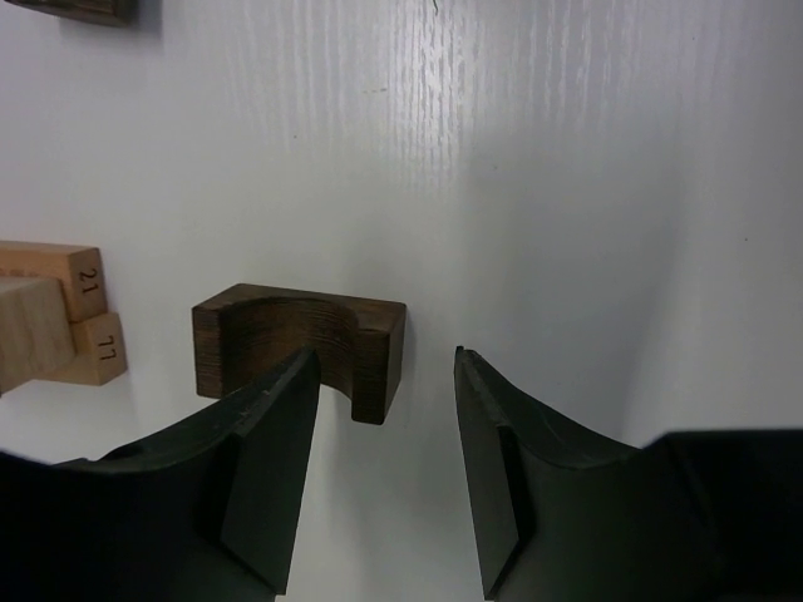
Which way is the dark arched wood block seen at x=301, y=329 from the gripper, left or right? Answer in a sentence. -> Relative to my fingers, the dark arched wood block seen at x=301, y=329 is on my left.
